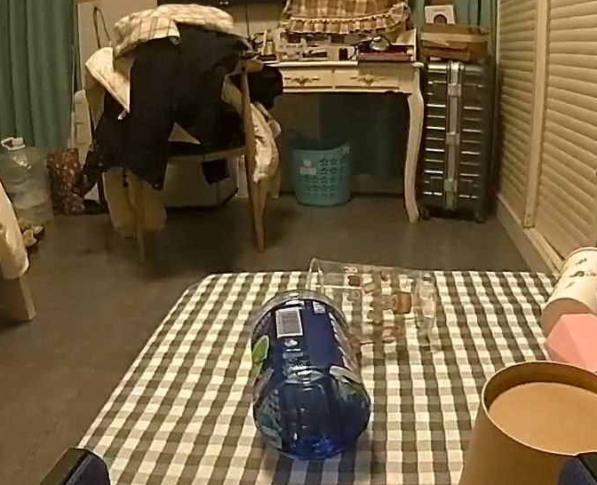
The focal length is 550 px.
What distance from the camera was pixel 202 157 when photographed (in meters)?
1.96

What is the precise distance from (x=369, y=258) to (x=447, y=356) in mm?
1604

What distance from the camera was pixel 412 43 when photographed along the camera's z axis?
239.2 centimetres

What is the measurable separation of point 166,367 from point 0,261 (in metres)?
1.28

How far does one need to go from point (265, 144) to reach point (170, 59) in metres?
0.52

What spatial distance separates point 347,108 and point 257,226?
90.9 cm

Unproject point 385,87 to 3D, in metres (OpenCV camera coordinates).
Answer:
(0.357, -0.660, 2.231)

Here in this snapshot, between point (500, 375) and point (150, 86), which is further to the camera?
point (150, 86)

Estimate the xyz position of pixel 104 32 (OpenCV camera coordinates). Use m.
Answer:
(-1.098, -1.202, 2.800)

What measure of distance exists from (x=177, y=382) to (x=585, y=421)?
29.0 cm

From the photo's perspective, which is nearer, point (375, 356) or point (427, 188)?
point (375, 356)

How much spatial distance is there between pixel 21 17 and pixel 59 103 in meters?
0.65

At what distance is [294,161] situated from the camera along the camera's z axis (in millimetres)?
2608

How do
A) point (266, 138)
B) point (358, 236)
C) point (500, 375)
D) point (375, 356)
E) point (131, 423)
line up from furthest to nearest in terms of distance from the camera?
1. point (358, 236)
2. point (266, 138)
3. point (375, 356)
4. point (131, 423)
5. point (500, 375)

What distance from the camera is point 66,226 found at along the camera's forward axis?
2.52 meters

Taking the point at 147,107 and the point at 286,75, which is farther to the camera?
the point at 286,75

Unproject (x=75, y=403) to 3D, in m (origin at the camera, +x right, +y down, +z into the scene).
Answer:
(-0.544, 0.377, 1.205)

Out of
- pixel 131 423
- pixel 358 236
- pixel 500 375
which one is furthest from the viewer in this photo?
pixel 358 236

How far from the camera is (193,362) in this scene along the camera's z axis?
1.385 ft

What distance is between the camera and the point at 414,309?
0.42 m

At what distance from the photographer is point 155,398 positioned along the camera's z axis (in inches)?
14.83

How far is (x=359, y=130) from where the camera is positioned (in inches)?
103.39

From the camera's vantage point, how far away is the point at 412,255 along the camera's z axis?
203.8cm
